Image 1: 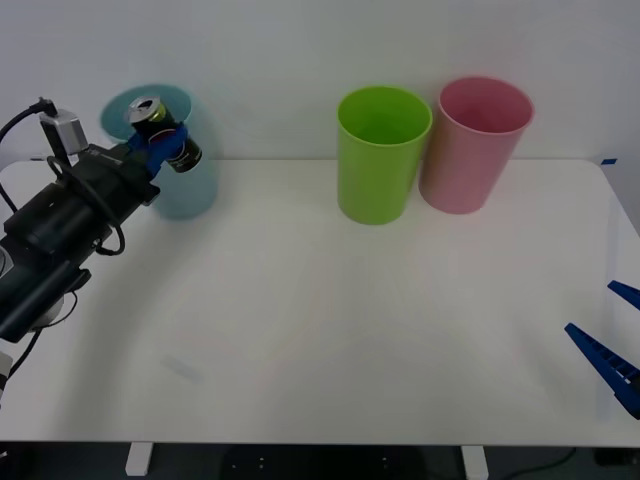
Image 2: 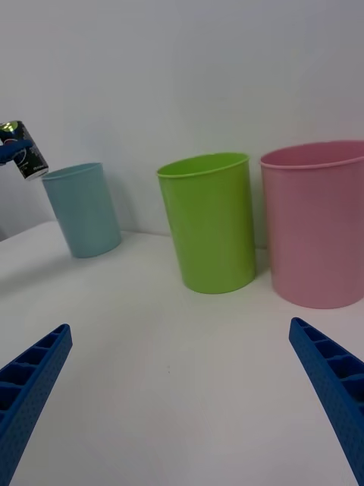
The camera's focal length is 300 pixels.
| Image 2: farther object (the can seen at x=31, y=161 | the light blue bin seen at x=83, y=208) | the light blue bin |
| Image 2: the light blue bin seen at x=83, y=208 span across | 14.1 centimetres |
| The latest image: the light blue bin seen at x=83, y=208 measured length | 25.8 centimetres |
